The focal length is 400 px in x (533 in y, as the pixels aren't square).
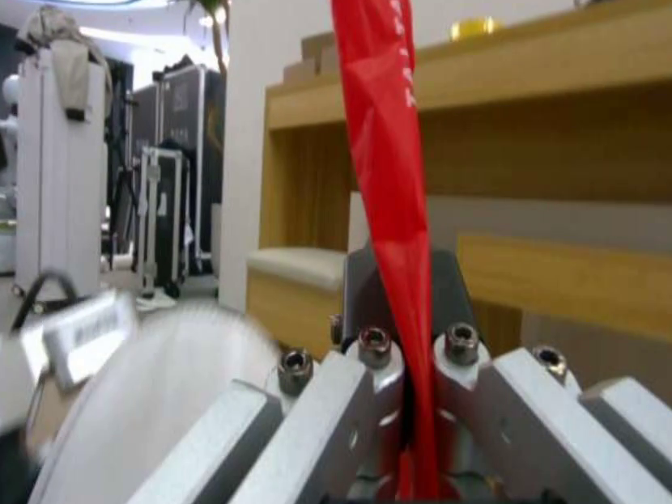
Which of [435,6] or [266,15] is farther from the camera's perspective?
[266,15]

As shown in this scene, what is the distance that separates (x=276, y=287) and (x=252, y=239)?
1135 mm

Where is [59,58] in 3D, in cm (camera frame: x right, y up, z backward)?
(-140.9, 74.3, -206.3)

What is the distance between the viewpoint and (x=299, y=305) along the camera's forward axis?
90.7 cm

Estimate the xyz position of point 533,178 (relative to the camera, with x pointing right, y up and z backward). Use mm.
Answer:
(526, 148, -1016)

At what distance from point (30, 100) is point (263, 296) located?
6.435ft

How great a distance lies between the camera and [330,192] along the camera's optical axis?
1.368 meters

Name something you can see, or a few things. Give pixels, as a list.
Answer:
- wrapper [384, 153]

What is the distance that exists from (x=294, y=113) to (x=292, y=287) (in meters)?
0.419

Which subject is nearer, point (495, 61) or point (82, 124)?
point (495, 61)

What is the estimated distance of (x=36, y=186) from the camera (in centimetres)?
211.5

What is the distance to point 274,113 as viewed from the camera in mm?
1196

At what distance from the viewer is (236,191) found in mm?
2154

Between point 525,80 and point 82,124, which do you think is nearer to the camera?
point 525,80

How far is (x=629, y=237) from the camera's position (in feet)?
3.049

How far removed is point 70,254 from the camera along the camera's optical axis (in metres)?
2.163

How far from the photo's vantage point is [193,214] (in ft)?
9.170

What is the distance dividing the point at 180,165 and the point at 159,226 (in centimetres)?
32.7
